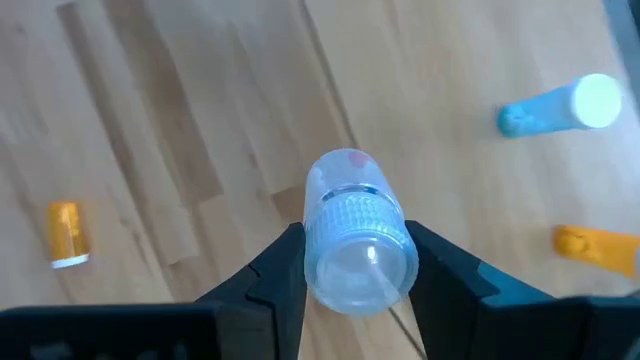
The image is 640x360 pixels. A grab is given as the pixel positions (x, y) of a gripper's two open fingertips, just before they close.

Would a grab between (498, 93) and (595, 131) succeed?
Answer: Yes

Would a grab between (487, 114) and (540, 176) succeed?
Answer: No

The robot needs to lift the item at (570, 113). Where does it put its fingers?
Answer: [[540, 70], [556, 154]]

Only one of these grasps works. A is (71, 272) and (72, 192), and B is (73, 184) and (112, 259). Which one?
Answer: A

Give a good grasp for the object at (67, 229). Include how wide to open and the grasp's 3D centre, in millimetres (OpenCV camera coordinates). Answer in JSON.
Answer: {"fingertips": [[47, 195], [88, 270]], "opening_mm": 82, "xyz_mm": [-254, 52, 314]}

